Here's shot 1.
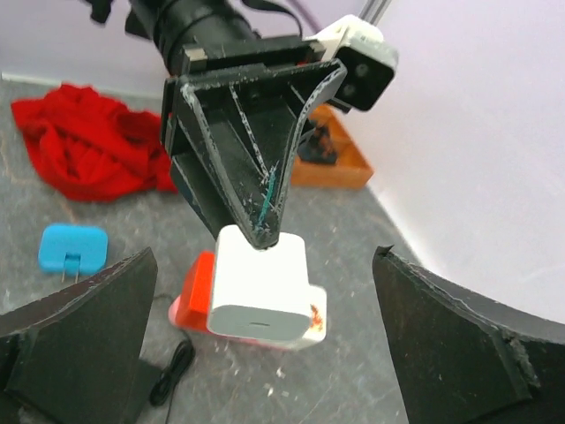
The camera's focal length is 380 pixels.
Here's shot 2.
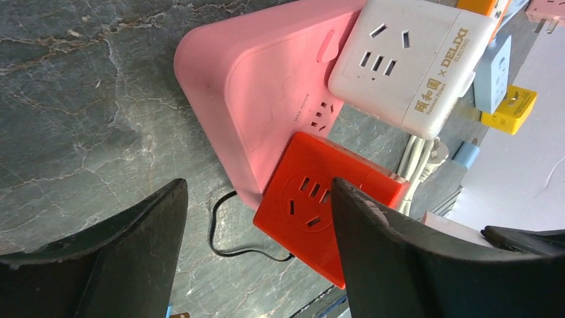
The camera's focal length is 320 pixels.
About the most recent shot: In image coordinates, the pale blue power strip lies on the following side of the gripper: right.
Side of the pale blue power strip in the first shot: left.
